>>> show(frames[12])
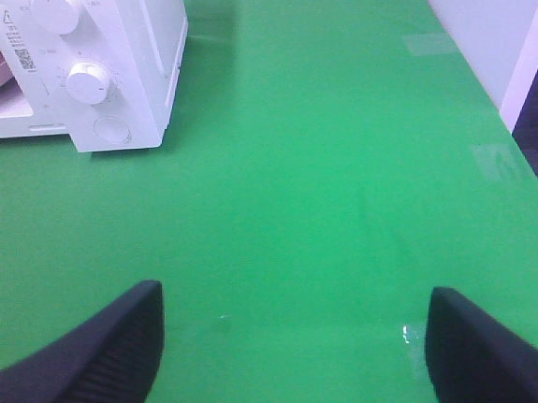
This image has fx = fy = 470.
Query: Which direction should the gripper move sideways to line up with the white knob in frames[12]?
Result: left
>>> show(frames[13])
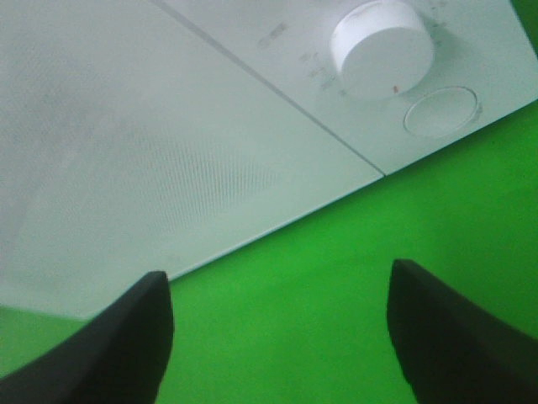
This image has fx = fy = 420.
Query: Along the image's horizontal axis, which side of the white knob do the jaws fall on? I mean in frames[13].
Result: left
